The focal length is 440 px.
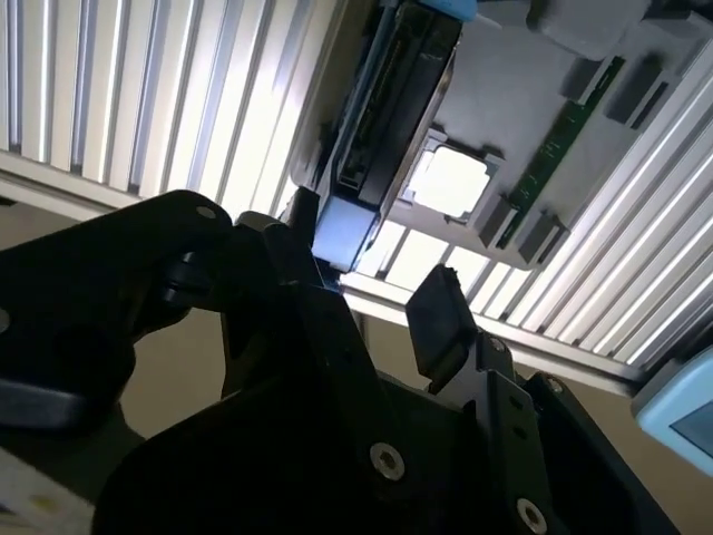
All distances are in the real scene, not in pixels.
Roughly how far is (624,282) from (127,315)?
39.2 cm

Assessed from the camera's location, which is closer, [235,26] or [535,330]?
[235,26]

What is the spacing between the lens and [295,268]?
0.106 meters

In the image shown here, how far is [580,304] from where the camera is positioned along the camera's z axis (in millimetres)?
376

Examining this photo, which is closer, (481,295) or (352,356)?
(352,356)

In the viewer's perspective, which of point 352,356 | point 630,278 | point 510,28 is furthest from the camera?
point 630,278

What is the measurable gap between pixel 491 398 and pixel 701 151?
0.321 metres

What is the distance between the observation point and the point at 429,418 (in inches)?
3.48

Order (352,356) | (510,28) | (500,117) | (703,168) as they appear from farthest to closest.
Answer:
(703,168) > (500,117) > (510,28) > (352,356)

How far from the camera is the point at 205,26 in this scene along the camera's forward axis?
0.265m

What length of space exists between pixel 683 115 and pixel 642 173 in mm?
43

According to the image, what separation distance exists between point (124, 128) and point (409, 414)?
0.971 feet

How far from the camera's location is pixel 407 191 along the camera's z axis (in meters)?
0.300

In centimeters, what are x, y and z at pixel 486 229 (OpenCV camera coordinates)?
(9.5, -2.6, 31.9)

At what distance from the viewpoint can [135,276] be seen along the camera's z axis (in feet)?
0.264

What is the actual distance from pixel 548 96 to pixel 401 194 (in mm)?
112

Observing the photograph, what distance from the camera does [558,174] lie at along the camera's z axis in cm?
30.7

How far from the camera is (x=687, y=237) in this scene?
13.48 inches

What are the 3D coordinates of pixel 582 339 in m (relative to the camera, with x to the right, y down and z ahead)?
(0.207, 0.067, 0.398)

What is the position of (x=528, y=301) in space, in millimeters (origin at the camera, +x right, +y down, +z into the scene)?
(148, 31, 374)

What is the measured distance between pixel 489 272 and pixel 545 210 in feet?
0.217

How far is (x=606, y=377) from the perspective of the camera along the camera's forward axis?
1.371 ft

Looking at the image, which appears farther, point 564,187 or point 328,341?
point 564,187
